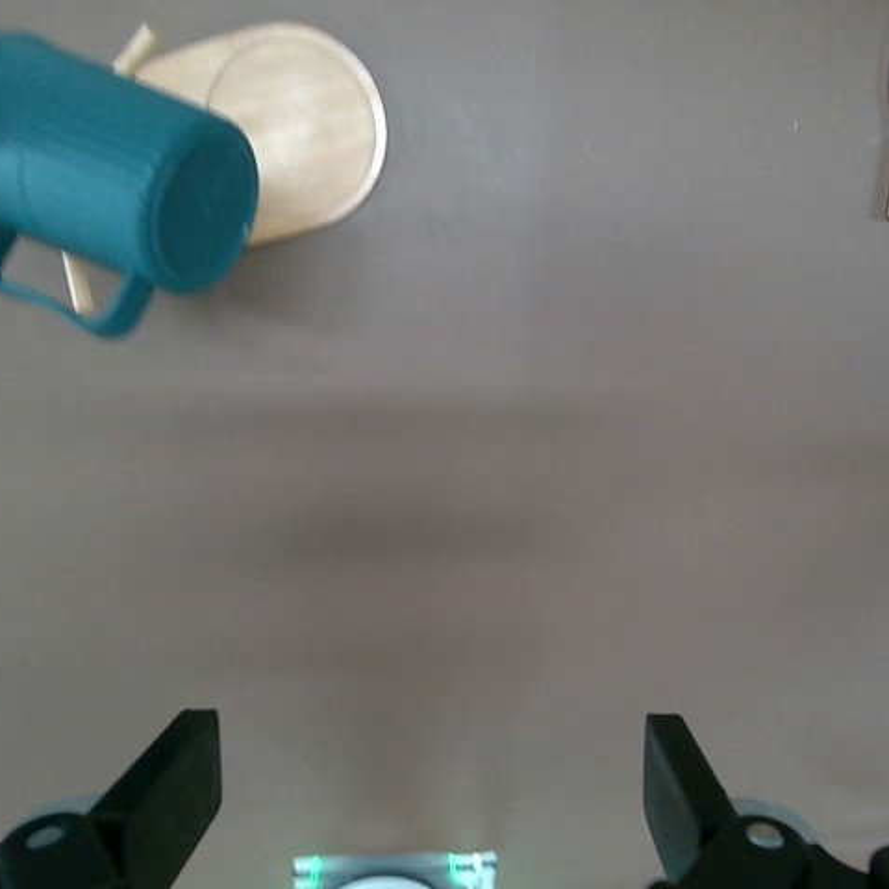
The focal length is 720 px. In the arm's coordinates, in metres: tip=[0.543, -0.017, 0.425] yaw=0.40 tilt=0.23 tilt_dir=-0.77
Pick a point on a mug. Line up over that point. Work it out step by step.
Mug: at (62, 152)
Going straight down, the gripper lands at: (417, 372)
Offset right in the picture ≈ -0.129 m
Offset up in the picture ≈ 0.139 m
Picture right, in the arm's axes = (cos(yaw), sin(yaw)) = (cos(0.40), sin(0.40)) = (0.921, 0.389)
Picture up, in the arm's axes = (-sin(yaw), cos(yaw)) = (-0.389, 0.921)
Move = offset right × picture right + offset up × picture up = -0.129 × (0.921, 0.389) + 0.139 × (-0.389, 0.921) = (-0.173, 0.078) m
Goal = tip + move = (0.543, -0.017) + (-0.173, 0.078) = (0.370, 0.061) m
Length of the move = √((-0.173)² + 0.078²) = 0.190 m
Lined up before moving (within 0.02 m)? 0.190 ≥ 0.02, so no
